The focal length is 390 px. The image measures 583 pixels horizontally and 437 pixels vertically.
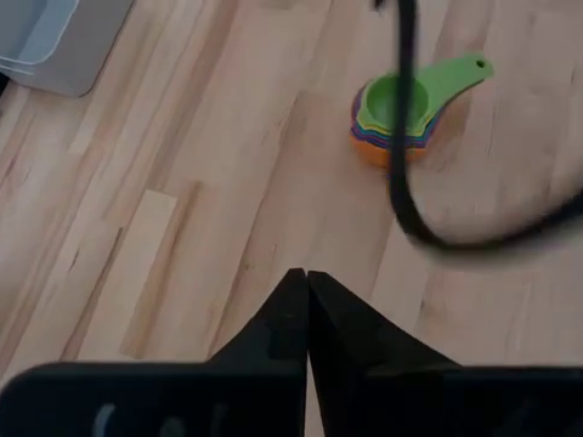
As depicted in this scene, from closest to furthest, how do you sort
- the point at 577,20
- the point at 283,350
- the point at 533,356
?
the point at 283,350 < the point at 533,356 < the point at 577,20

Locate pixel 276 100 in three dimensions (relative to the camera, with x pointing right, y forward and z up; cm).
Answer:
(-1.8, 46.0, 13.8)

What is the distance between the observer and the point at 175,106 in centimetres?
47.1

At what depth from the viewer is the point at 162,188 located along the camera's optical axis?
44.5cm

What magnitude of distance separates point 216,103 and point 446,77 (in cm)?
25.1

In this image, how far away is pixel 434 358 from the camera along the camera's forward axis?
0.201ft

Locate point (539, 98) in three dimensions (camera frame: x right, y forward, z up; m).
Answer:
(0.265, 0.431, 0.128)

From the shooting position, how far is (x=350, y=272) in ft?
1.318

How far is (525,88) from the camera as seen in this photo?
1.429 feet

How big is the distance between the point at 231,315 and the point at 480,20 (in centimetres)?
43.5

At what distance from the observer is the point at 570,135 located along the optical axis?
1.370ft

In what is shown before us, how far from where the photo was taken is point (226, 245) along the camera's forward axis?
42.0 centimetres

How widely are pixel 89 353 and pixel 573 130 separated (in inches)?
21.99

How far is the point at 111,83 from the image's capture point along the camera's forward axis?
48.9cm

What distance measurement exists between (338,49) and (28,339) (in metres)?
0.483

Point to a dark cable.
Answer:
(406, 209)

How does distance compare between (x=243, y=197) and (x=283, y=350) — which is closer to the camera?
(x=283, y=350)

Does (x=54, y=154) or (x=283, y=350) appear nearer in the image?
(x=283, y=350)
